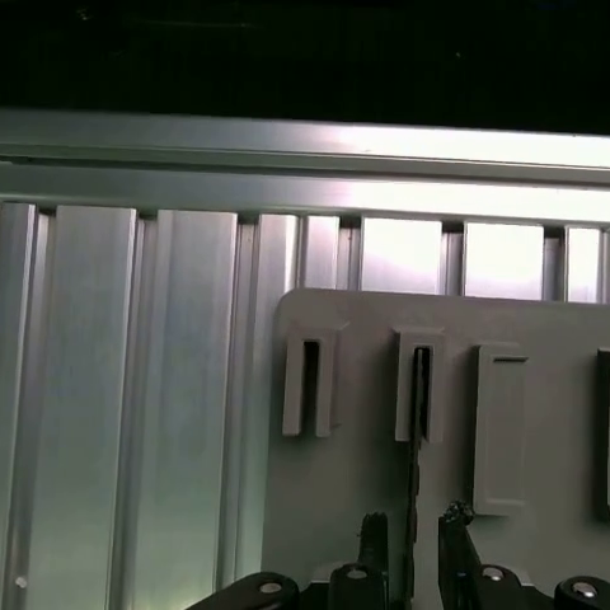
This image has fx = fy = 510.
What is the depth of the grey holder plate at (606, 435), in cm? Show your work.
Actual size: about 9.8 cm
Edge pixels: (522, 569), (536, 303)
Size in the image = sqrt((536 - 522)^2 + (569 - 303)^2) = 266 px
Distance = focal length * actual size / size in the image = 510 * 9.8 / 266 = 18.8 cm
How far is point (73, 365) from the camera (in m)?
0.189
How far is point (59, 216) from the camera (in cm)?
19.1
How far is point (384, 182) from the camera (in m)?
0.194
